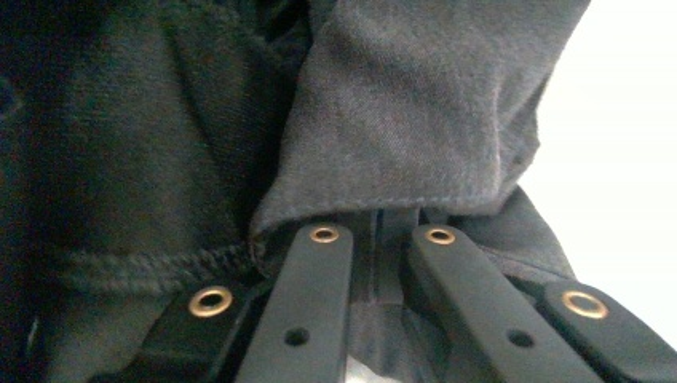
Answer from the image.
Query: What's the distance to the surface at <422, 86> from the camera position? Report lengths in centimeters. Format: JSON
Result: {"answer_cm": 8.8}
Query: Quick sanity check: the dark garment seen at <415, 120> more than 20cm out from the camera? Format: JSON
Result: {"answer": false}
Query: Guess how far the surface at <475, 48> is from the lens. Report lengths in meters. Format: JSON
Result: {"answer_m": 0.086}
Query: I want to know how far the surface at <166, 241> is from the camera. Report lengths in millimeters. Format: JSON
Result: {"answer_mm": 90}
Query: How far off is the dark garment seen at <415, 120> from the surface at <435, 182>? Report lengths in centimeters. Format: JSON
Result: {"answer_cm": 1.7}
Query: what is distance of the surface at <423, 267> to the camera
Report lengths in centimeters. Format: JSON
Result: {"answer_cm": 7.3}
